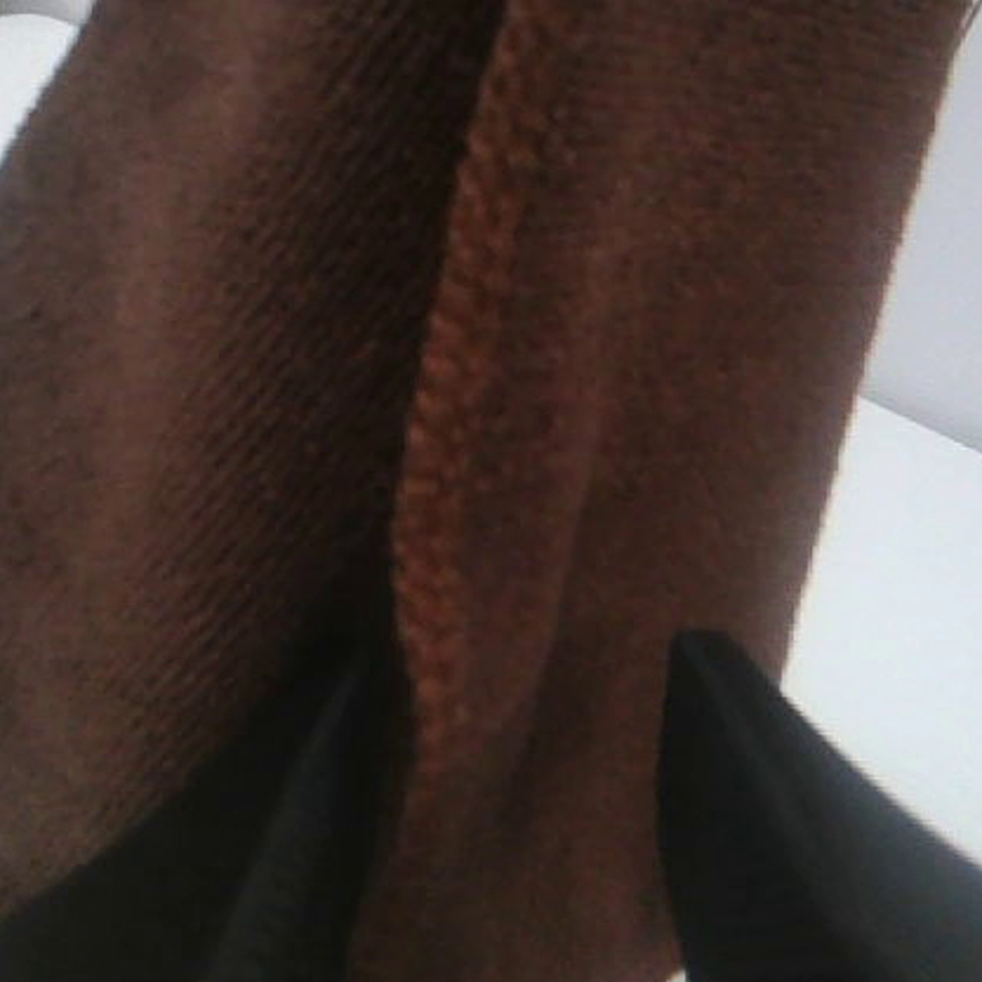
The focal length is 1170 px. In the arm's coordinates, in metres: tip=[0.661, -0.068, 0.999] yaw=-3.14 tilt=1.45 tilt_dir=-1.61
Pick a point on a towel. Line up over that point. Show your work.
Towel: at (476, 359)
Where the gripper would land: (522, 717)
Error right in the image ≈ -0.019 m
Error up in the image ≈ -0.007 m, after correcting for the viewing angle (in raw pixels, the point is above the landing spot)
Image right, in the arm's axes = (cos(yaw), sin(yaw)) = (cos(-3.14), sin(-3.14)) = (-1.000, -0.002)
Image up, in the arm's axes = (-sin(yaw), cos(yaw)) = (0.002, -1.000)
Move = error right × image right + error up × image up = -0.019 × (-1.000, -0.002) + (-0.007) × (0.002, -1.000) = (0.019, 0.007) m
Target = tip + move = (0.661, -0.068) + (0.019, 0.007) = (0.680, -0.061) m
Length of the move = √(0.019² + 0.007²) = 0.02025 m
Lined up to begin with (within 0.02 m)? 0.02025 ≥ 0.02, so no
